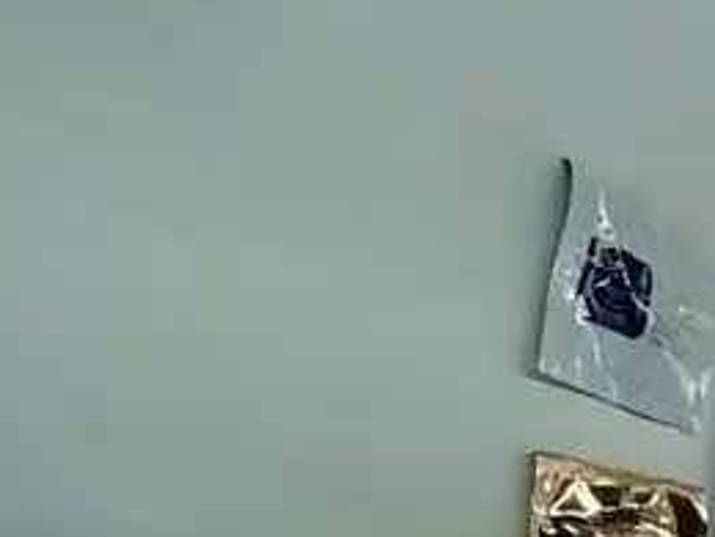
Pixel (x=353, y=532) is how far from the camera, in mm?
Roughly 105 mm
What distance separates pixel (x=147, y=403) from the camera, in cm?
Roughly 10.1 cm
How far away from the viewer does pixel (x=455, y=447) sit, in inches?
Roughly 4.6 in
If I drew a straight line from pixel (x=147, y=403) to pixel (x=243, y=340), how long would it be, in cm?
Roughly 2.2 cm
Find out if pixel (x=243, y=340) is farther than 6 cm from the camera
Yes
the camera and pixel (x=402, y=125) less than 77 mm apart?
No
